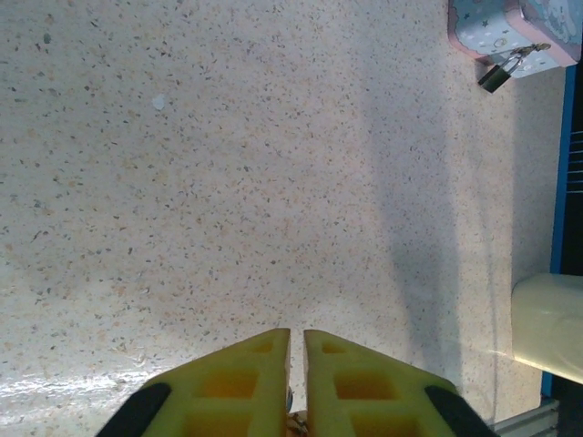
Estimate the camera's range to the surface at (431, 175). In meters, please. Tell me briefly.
Along the camera's viewing axis, the surface at (431, 175) is 0.391 m out.
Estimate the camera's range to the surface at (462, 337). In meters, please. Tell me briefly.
Along the camera's viewing axis, the surface at (462, 337) is 0.433 m out.
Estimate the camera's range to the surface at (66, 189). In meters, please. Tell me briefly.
Along the camera's viewing axis, the surface at (66, 189) is 0.196 m out.
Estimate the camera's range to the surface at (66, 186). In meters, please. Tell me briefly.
Along the camera's viewing axis, the surface at (66, 186) is 0.197 m out.
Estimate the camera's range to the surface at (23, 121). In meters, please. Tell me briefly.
Along the camera's viewing axis, the surface at (23, 121) is 0.185 m out.
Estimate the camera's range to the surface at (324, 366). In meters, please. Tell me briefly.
Along the camera's viewing axis, the surface at (324, 366) is 0.069 m out.
